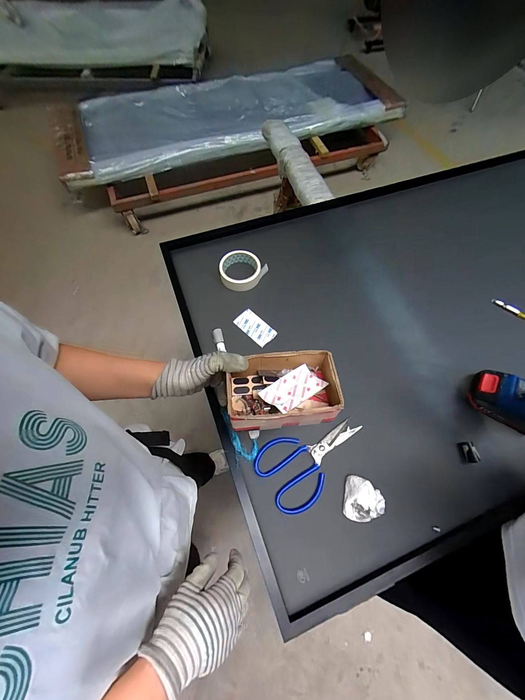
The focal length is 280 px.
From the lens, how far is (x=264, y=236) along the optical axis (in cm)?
73.4

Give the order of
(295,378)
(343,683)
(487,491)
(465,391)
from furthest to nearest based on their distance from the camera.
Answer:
(343,683), (465,391), (487,491), (295,378)

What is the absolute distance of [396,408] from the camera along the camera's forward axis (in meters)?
0.576

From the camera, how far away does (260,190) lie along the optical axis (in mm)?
2215

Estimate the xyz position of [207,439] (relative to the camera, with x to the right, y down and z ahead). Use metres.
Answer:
(-0.257, 0.421, 1.307)

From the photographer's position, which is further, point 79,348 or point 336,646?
point 336,646

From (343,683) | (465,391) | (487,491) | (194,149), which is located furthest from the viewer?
(194,149)

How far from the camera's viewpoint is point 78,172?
1565 millimetres

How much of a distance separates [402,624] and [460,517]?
3.513ft

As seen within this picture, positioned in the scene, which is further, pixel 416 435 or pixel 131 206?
pixel 131 206

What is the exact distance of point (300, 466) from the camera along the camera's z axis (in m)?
0.483

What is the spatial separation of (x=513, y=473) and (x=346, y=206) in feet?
2.329

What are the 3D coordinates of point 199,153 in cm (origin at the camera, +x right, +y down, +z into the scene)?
(-39.5, -122.1, 173.3)

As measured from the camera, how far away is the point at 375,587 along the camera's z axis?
40.7 cm

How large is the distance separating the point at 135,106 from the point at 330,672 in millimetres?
2822

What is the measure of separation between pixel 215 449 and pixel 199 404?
22.3 cm

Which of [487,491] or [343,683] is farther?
[343,683]

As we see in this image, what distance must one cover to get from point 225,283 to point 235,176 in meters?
1.689

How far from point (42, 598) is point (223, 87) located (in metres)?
2.657

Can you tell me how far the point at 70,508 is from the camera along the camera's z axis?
0.736 ft

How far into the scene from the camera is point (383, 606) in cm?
108.8

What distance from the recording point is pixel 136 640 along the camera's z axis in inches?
11.47

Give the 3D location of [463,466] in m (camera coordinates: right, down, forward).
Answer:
(0.358, 0.208, 0.497)
